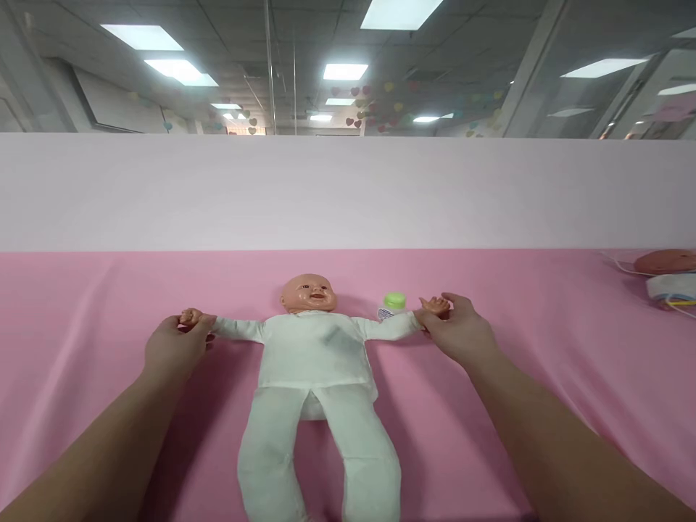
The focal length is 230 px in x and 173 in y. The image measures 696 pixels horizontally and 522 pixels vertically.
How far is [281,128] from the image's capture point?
22.905ft

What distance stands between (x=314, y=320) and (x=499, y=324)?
0.39 meters

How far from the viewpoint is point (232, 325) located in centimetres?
39.9

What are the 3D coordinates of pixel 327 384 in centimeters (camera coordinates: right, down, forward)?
(-2.9, 21.5, 30.3)

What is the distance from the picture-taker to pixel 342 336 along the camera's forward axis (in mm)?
387

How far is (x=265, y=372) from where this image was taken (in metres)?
0.32

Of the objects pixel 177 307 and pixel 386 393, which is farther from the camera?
pixel 177 307

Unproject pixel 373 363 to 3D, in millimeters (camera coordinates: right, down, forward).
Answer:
(39, 239, 419)

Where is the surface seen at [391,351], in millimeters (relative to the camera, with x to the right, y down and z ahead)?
(74, 220, 443)

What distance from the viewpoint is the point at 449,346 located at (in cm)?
34.6

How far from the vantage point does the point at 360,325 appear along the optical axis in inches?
17.29

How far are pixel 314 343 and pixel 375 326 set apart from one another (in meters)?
0.12

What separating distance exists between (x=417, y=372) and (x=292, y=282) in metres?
0.30

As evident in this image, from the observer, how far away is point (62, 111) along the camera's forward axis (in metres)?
1.34

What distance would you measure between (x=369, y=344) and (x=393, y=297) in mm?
128

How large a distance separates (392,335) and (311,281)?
0.20 m

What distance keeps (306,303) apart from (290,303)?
0.130 feet

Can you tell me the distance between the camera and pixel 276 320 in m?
0.43

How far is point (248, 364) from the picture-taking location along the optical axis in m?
0.38
